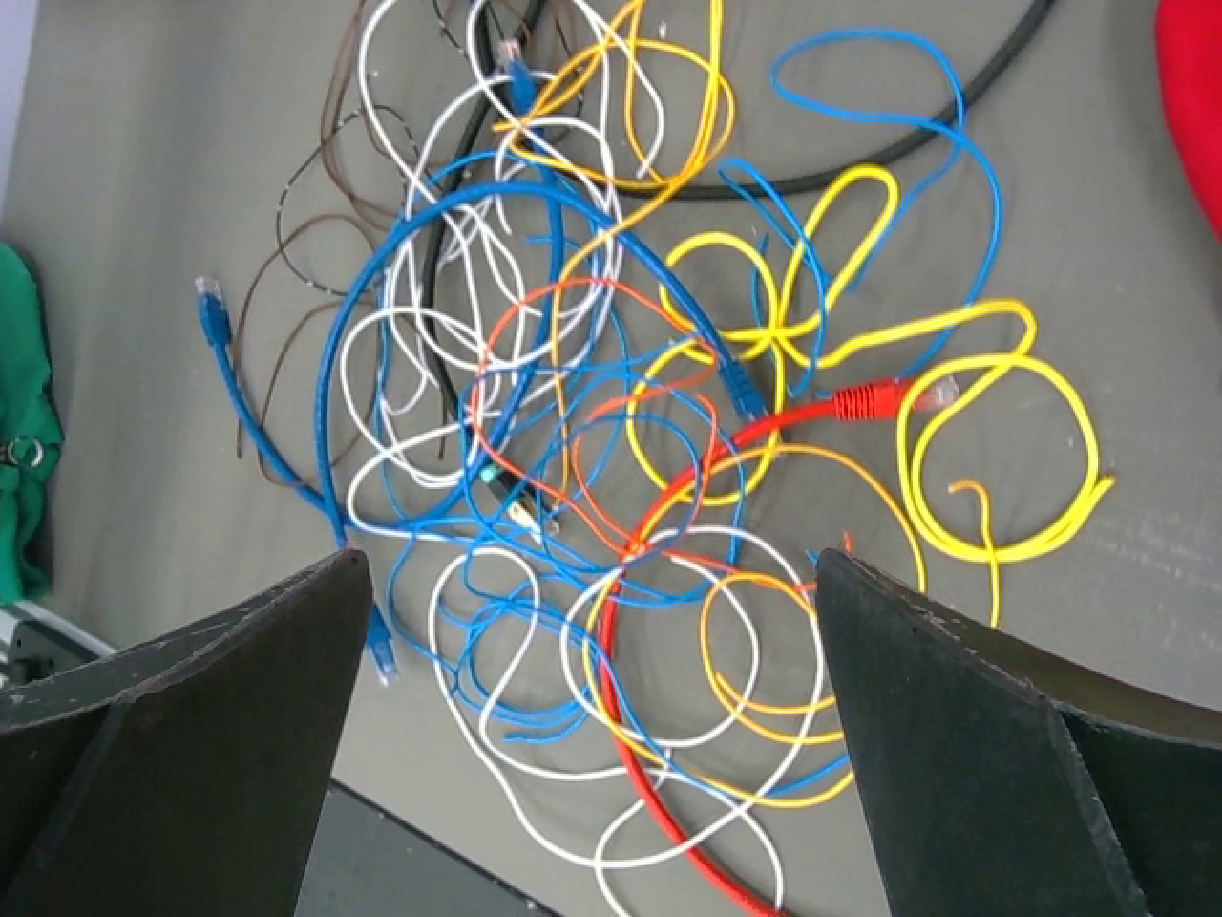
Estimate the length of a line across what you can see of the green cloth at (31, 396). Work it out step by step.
True size: about 22.5 cm
Edges: (31, 276), (31, 597)
Size in pixels = 597 - 276 = 321 px
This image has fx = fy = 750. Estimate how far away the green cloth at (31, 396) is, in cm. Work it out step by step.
Distance from the camera = focal length * true size / size in pixels = 750 * 22.5 / 321 = 52.6 cm
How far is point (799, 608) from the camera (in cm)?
29.9
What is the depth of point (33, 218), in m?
0.538
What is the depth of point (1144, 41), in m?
0.255
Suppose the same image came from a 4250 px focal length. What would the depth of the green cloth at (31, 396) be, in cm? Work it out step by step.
Distance from the camera = focal length * true size / size in pixels = 4250 * 22.5 / 321 = 297.9 cm
